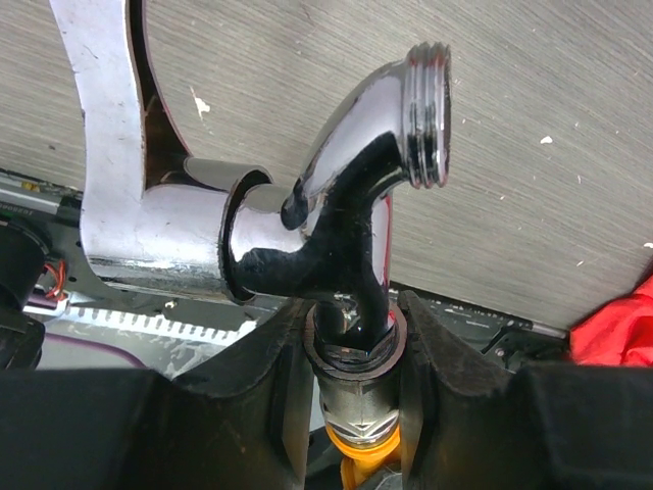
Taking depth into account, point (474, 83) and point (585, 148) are 13.3 cm apart.
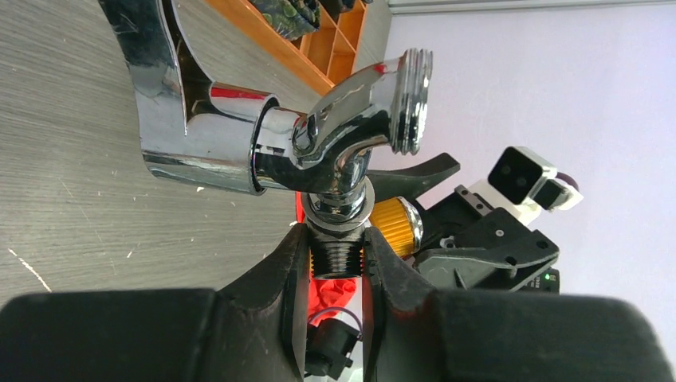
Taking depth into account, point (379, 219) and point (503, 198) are 14.2 cm apart.
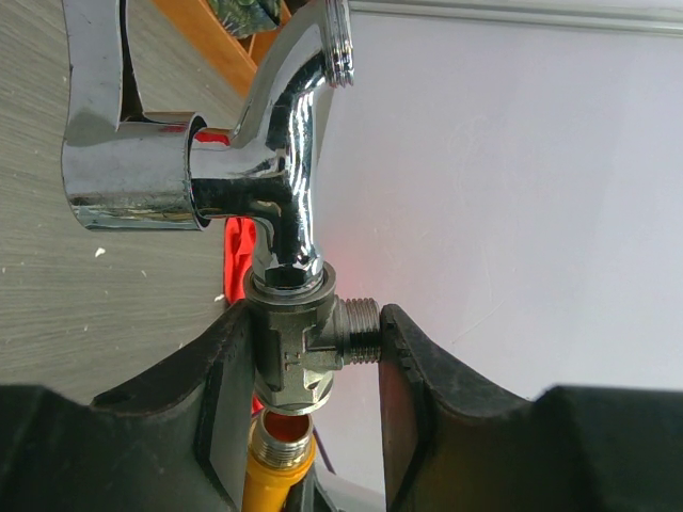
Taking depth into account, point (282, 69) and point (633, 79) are 89.0 cm apart.
